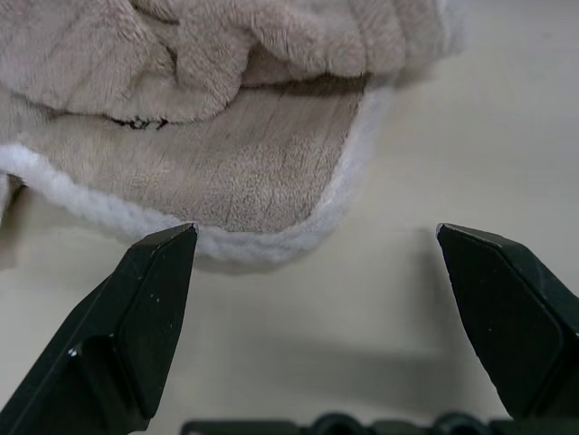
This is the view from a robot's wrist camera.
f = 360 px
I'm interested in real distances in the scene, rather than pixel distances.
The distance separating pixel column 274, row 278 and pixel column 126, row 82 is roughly 7.5 centimeters.
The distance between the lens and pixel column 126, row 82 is 10.9 centimeters.
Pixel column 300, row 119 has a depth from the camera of 11.6 centimeters.
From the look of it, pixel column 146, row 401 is 6.7 centimeters from the camera.
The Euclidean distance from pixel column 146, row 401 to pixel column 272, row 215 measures 5.6 centimeters.
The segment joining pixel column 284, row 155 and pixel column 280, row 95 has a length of 2.6 centimeters.
